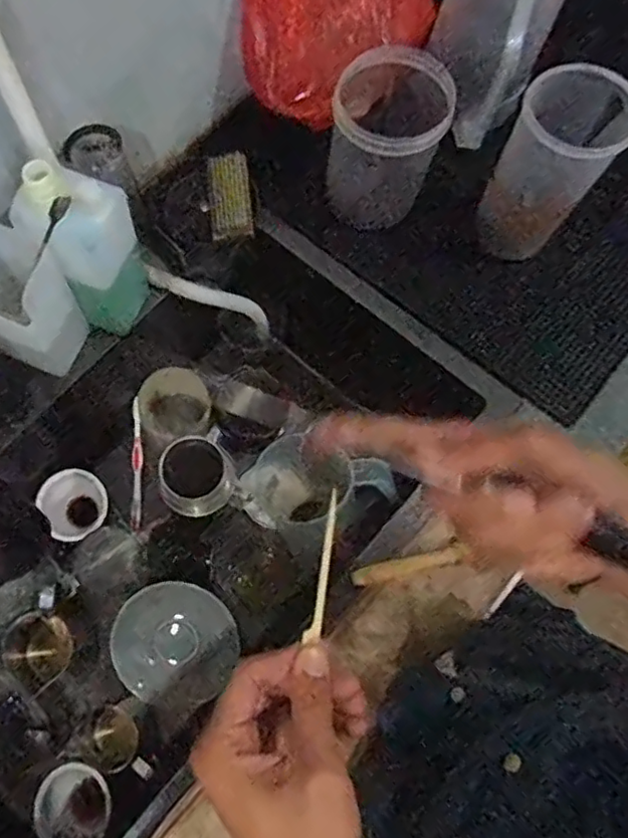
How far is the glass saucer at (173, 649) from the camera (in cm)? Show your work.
Endpoints: (108, 643), (239, 642)
True size ≈ 16.0 cm
Size in pixels = √((239 - 108)² + (643 - 642)²) = 131 px
Focal length ≈ 630 px
Depth = focal length · true size / size in pixels = 630 · 16.0 / 131 = 76.9 cm
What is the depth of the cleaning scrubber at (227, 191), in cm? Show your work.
Endpoints: (227, 153), (234, 240)
True size ≈ 9.8 cm
Size in pixels = √((234 - 227)² + (240 - 153)²) = 87 px
Depth = focal length · true size / size in pixels = 630 · 9.8 / 87 = 71.0 cm
